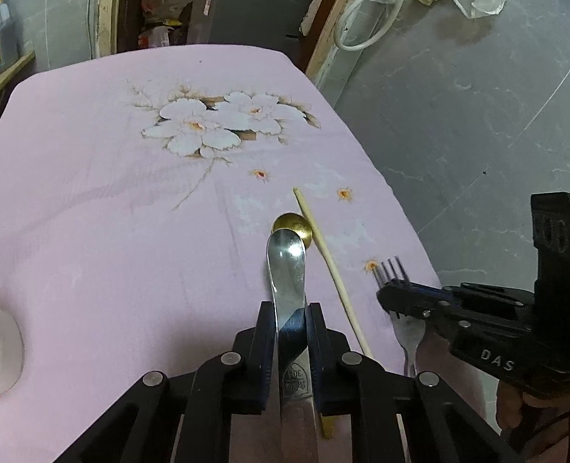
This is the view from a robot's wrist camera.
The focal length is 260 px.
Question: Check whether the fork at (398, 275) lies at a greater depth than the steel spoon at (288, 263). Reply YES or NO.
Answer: YES

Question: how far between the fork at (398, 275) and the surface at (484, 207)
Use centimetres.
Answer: ~50.4 centimetres

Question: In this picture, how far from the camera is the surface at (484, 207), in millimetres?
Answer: ~480 millimetres

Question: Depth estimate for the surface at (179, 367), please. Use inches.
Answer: ~4.4 inches

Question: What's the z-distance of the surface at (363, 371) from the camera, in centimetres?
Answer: ~6.9 centimetres

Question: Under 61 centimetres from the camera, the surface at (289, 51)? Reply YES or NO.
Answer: NO

